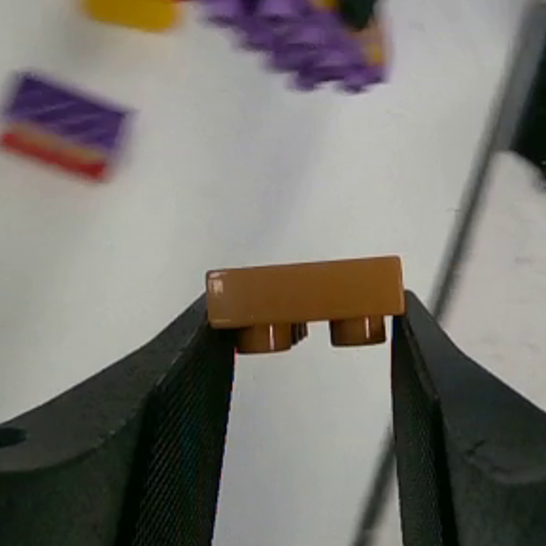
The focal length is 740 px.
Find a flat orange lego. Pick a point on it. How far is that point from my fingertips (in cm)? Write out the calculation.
Where the fingertips would meet: at (311, 302), depth: about 14.9 cm
Flat orange lego: at (307, 293), depth: about 11.9 cm
Forward = object depth - fingertip depth = 11.9 - 14.9 = -3.0 cm
Right of the fingertips: about 0.0 cm
Down from the fingertips: about -0.5 cm
Total distance = sqrt(forward^2 + right^2 + down^2) = sqrt((-3.0)^2 + 0.0^2 + (-0.5)^2) = 3.0 cm
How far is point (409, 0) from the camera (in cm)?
62.2
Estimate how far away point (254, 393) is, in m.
0.431
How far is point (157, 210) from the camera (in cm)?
44.5
